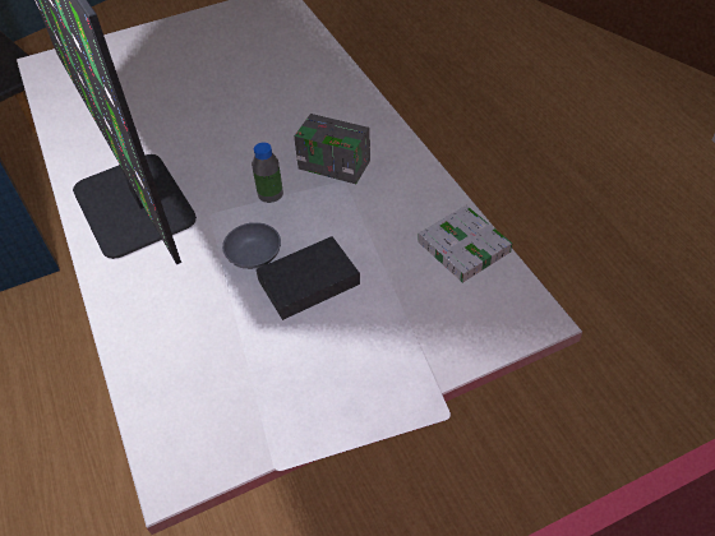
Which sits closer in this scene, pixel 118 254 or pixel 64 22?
pixel 64 22

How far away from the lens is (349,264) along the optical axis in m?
1.125

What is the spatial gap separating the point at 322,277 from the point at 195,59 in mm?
721

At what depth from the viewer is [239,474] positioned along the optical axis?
0.943 m

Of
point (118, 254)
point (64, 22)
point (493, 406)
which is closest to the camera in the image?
point (64, 22)

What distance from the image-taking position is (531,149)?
8.706 feet

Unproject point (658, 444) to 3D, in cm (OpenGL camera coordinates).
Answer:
(78.8, -46.3, -189.8)

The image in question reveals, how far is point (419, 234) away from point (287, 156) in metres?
0.327

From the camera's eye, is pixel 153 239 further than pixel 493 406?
No

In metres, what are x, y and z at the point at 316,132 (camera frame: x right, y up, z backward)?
(-0.074, 0.241, -1.262)

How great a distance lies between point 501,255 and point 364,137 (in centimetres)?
31.9

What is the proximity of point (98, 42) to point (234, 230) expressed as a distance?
19.70 inches

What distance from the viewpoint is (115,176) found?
1310 millimetres

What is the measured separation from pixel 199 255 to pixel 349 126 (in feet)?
1.143

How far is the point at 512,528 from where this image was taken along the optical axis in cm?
177.0

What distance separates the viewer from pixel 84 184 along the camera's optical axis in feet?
4.263

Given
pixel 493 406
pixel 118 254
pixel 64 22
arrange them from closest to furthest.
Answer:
pixel 64 22, pixel 118 254, pixel 493 406

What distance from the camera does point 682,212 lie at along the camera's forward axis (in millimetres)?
2425

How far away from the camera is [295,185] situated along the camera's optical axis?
1291mm

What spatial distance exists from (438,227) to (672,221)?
1528 mm

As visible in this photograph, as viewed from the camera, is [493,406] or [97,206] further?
[493,406]

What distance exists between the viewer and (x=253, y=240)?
1.200 metres

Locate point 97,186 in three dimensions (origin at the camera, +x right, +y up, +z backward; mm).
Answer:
(-475, 148, -1294)
